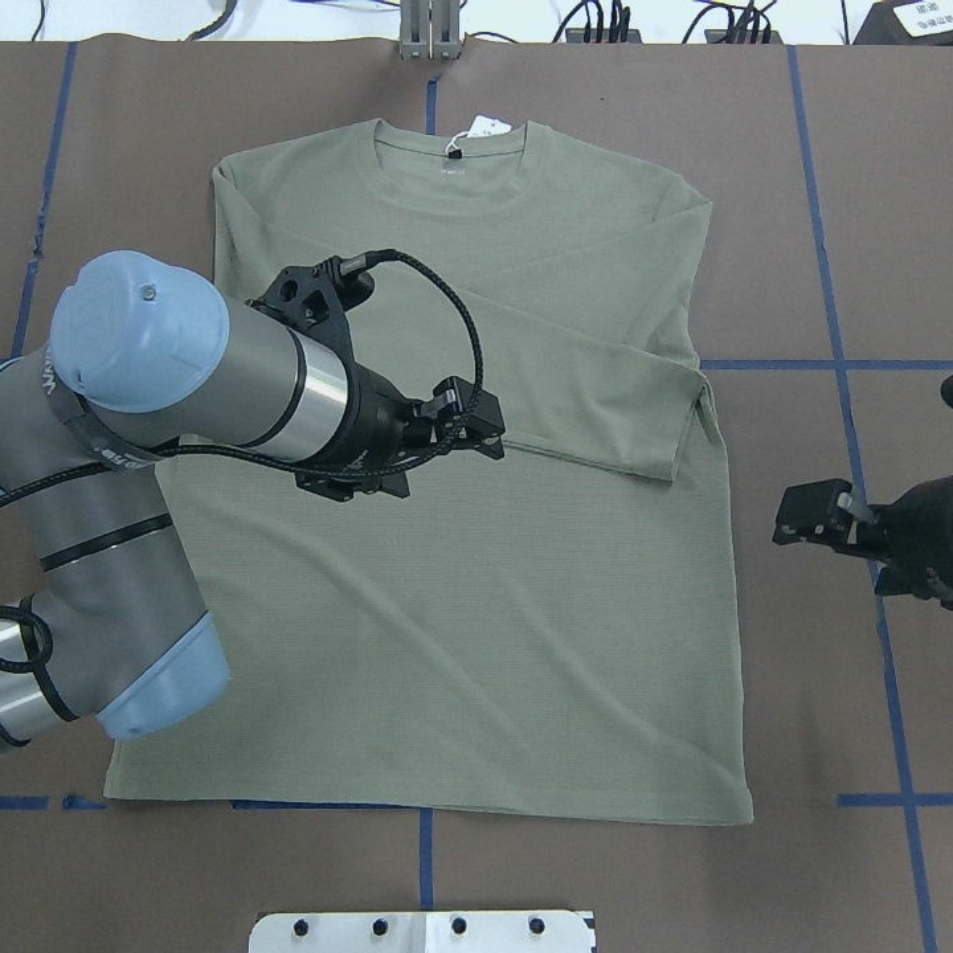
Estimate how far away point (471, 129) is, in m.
0.999
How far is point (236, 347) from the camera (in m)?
0.464
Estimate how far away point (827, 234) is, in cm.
95.8
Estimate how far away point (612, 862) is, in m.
0.742
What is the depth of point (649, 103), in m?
1.020
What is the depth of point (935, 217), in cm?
97.4
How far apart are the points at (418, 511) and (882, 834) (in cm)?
46.9
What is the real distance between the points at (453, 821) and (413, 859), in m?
0.043
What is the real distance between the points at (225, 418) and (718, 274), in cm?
62.1
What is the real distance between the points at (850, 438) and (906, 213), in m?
0.278
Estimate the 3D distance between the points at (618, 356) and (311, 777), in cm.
47.1
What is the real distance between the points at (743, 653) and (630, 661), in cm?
9.8
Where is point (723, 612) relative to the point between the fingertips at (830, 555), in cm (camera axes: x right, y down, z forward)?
-4.9, 5.9, 11.0
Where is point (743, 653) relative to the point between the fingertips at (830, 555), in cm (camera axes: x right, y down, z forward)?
-3.6, 9.3, 9.7
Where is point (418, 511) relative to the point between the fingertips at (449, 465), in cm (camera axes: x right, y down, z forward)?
-2.8, 4.1, 13.5
